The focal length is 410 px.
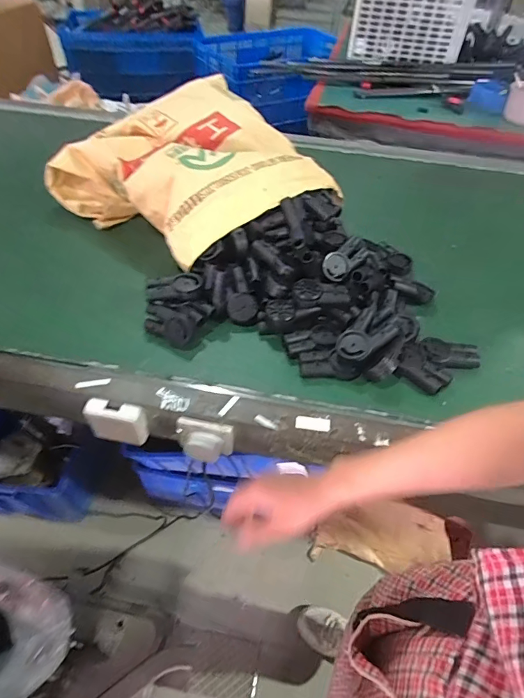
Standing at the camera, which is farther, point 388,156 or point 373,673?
point 388,156

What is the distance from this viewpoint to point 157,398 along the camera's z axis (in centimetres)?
64.0

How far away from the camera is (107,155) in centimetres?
86.5

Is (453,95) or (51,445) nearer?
(51,445)

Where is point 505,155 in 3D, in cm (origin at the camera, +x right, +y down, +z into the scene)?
(75.4, -59.8, 126.6)

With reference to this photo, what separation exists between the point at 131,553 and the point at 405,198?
4.236ft

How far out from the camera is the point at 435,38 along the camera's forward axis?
1.426m

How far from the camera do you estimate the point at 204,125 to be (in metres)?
0.885

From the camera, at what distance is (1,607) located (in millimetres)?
461

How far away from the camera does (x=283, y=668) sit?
3.576ft

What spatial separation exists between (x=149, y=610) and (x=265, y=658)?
0.337 m

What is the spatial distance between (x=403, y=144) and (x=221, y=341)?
37.68 inches

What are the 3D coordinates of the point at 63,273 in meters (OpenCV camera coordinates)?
(-0.417, -0.158, 0.856)

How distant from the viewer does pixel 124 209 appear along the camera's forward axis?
0.943 metres

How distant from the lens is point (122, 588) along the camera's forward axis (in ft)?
3.759

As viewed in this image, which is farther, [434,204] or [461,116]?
[461,116]

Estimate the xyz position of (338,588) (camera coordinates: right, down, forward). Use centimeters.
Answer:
(22.4, 69.6, 119.0)

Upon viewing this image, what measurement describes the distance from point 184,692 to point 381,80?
6.176 feet

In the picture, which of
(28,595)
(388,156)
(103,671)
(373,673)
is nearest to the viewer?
(373,673)

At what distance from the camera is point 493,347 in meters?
0.780

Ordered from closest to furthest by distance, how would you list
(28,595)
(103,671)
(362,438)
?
(28,595) → (362,438) → (103,671)

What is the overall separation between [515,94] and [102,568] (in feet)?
6.140

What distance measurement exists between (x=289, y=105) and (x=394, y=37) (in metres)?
1.305
